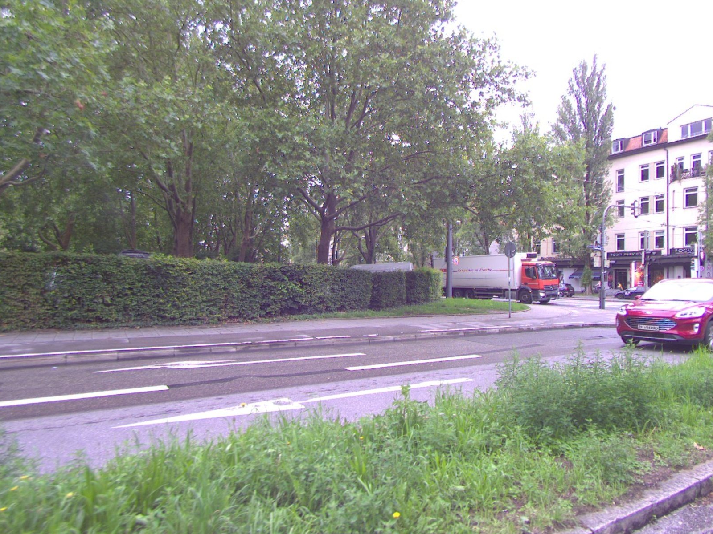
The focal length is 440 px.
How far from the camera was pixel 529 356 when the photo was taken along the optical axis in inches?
331

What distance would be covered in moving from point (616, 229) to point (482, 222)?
166 feet

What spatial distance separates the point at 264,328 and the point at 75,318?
4690 millimetres

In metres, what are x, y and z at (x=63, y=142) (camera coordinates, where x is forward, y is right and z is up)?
(11.09, -7.44, 3.05)

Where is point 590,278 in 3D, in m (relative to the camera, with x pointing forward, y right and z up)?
(62.40, 32.98, -1.63)

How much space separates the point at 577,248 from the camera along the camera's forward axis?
55936 millimetres

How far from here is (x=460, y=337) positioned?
37.8ft

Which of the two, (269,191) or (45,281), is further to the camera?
(269,191)

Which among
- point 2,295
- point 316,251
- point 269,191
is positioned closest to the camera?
point 2,295

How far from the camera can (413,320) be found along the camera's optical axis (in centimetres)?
1420

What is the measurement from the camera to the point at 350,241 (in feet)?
150

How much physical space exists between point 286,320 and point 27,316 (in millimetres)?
6500

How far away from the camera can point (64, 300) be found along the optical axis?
1075 centimetres

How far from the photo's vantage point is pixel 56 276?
10.7 meters

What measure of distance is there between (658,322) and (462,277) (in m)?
26.9

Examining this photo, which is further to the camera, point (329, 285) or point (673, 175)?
point (673, 175)

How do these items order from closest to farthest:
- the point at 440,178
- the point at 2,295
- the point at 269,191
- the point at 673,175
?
the point at 2,295, the point at 269,191, the point at 440,178, the point at 673,175

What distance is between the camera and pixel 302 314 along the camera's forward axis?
1445cm

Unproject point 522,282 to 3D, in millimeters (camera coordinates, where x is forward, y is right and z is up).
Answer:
(32361, 12225, -1072)

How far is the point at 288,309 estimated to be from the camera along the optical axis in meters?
14.8

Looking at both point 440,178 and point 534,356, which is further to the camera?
point 440,178

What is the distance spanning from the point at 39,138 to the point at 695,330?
15981 mm

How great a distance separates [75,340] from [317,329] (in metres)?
5.43
